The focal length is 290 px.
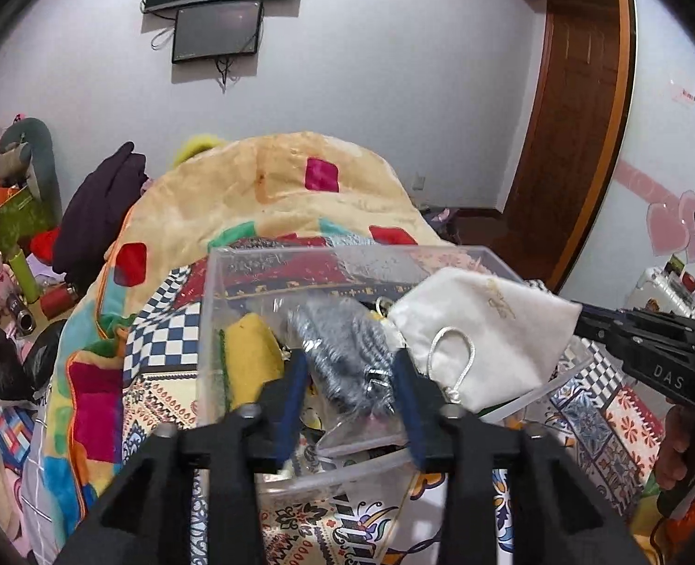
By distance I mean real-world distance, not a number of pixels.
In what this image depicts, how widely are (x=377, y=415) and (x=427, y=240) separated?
0.514m

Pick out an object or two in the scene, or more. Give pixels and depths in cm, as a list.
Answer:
- grey bag (347, 347): 14.4 cm

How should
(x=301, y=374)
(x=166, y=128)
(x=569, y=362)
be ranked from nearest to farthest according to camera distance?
(x=301, y=374) → (x=569, y=362) → (x=166, y=128)

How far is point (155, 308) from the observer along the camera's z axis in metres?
0.270

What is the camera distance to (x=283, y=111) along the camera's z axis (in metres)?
1.209

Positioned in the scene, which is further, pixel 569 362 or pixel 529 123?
pixel 529 123

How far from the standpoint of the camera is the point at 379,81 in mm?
1244

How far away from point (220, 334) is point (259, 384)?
0.136 ft

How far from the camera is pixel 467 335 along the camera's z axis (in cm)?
15.4

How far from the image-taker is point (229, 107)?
1097mm

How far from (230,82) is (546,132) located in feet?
6.654

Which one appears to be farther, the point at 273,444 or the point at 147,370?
the point at 147,370

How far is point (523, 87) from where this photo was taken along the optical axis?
145.7cm

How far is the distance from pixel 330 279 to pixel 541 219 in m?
2.101

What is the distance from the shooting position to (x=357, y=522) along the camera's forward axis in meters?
0.122

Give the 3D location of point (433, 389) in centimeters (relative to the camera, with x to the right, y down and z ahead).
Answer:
(2.9, 3.6, 8.9)

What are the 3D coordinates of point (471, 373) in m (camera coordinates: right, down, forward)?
(0.071, 0.052, 0.146)

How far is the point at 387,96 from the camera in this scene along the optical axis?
1.319 meters
